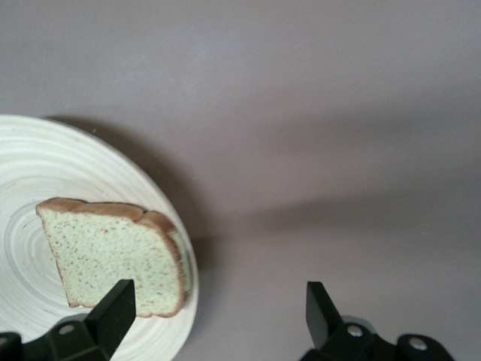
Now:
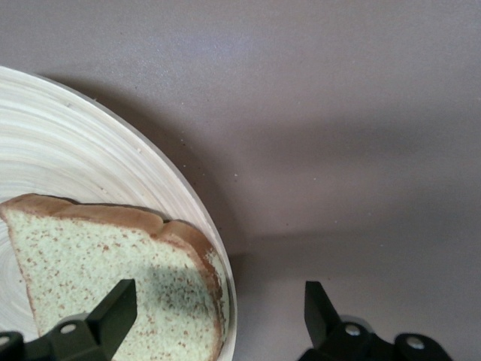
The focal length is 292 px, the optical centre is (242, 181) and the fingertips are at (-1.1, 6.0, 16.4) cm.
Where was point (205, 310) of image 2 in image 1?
[170, 268]
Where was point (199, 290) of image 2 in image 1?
[165, 255]
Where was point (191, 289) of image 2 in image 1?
[160, 254]
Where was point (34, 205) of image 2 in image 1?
[58, 205]
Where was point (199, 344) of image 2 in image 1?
[170, 292]
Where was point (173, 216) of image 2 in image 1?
[149, 208]
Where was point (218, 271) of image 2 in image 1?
[178, 242]
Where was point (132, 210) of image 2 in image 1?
[122, 206]
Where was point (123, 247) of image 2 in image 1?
[117, 230]
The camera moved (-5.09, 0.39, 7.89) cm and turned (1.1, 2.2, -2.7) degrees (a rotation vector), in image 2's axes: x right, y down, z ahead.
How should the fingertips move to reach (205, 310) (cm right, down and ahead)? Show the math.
In image 1: (170, 268)
Lens distortion: small
Corrected for the turn = (170, 268) rotated by (-1.1, -2.2, 2.7) degrees = (153, 271)
Parallax in x = 153 - 205 = -52 px
Pixels from centre = 153 - 242 = -89 px
Depth = (focal length * move right - pixels from centre * move ahead) / parallax = (292 * (-5.09) - (-89) * 7.89) / (-52) = (-1486.28 - (-702.21)) / (-52) = -784.07 / (-52) = 15.1 cm
Right of the camera = (x - centre x) * depth / focal length = (205 - 242) * 15.1 / 292 = -1.9 cm
Down from the camera = (y - centre y) * depth / focal length = (310 - 181) * 15.1 / 292 = 6.7 cm
From the fingertips = (right, down, depth) - fingertips = (-1.9, 6.7, 15.1) - (-1.1, 6.0, 16.4) = (-0.8, 0.7, -1.3) cm
Is that point where the fingertips would close? yes
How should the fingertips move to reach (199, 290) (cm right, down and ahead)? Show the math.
In image 1: (165, 255)
Lens distortion: small
Corrected for the turn = (165, 255) rotated by (-1.1, -2.2, 2.7) degrees = (149, 258)
Parallax in x = 149 - 199 = -50 px
Pixels from centre = 149 - 242 = -93 px
Depth = (focal length * move right - pixels from centre * move ahead) / parallax = (292 * (-5.09) - (-93) * 7.89) / (-50) = (-1486.28 - (-733.77)) / (-50) = -752.51 / (-50) = 15.1 cm
Right of the camera = (x - centre x) * depth / focal length = (199 - 242) * 15.1 / 292 = -2.2 cm
Down from the camera = (y - centre y) * depth / focal length = (290 - 181) * 15.1 / 292 = 5.6 cm
From the fingertips = (right, down, depth) - fingertips = (-2.2, 5.6, 15.1) - (-1.1, 6.0, 16.4) = (-1.1, -0.4, -1.3) cm
Is that point where the fingertips would close? yes
